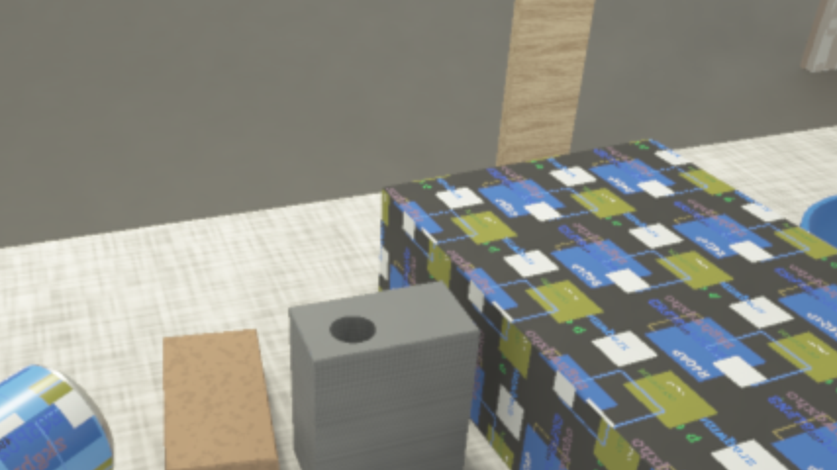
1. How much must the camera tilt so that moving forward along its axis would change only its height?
61°
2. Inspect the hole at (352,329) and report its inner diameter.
1.7 centimetres
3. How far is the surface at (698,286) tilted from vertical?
90°
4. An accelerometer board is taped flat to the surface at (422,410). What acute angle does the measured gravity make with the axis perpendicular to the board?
90°
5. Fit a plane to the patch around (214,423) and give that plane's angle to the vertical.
90°
